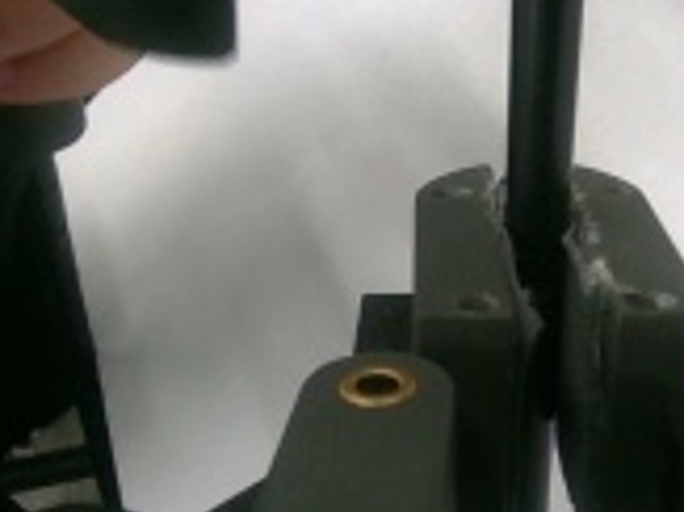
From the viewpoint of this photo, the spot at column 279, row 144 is 34 centimetres away.
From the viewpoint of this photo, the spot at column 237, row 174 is 35 centimetres away.
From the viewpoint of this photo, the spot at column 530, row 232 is 9 centimetres away.
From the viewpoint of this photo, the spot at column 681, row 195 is 20 centimetres away.
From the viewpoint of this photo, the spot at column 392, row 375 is 7 centimetres away.
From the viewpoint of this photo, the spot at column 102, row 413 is 32 centimetres away.
